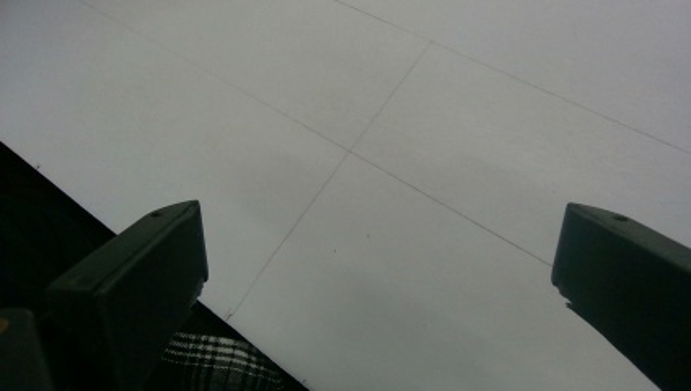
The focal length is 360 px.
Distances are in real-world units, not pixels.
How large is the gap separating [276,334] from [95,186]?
13.9cm

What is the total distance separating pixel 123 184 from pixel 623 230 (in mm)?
230

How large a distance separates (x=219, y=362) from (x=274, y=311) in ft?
0.113

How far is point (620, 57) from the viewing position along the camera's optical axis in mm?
211

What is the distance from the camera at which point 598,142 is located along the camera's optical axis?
19.3cm

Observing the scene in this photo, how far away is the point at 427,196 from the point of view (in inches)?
7.45

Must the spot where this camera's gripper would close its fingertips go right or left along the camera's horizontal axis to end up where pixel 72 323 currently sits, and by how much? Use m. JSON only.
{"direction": "left", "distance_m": 0.053}

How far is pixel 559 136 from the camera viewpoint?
196 millimetres

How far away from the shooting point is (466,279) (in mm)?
173

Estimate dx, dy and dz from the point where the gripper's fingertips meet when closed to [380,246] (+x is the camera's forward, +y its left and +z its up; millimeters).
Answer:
(70, -9, -20)

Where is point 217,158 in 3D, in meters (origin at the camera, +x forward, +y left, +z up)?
(0.207, 0.074, 0.021)

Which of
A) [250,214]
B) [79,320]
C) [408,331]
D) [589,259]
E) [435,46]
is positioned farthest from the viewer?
[435,46]

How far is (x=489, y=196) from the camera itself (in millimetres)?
187

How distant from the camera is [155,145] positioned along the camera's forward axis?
0.213 metres

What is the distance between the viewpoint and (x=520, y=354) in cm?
16.0

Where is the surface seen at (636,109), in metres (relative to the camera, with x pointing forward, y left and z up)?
(0.198, -0.164, 0.048)

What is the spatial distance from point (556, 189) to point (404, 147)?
0.082m

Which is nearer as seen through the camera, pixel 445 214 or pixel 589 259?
pixel 589 259

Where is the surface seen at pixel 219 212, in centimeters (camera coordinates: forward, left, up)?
(19.5, 6.9, -1.0)

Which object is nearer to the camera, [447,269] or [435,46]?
[447,269]

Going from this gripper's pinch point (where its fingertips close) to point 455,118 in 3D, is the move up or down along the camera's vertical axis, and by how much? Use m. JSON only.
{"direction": "up", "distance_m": 0.051}

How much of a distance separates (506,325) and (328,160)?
122mm

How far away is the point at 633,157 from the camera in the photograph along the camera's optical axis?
0.188 meters

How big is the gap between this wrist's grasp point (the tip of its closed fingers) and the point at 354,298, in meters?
0.076

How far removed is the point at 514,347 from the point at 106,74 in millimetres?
291

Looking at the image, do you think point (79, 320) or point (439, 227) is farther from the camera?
point (439, 227)

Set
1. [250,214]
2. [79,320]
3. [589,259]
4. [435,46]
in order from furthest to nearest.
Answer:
[435,46], [250,214], [589,259], [79,320]
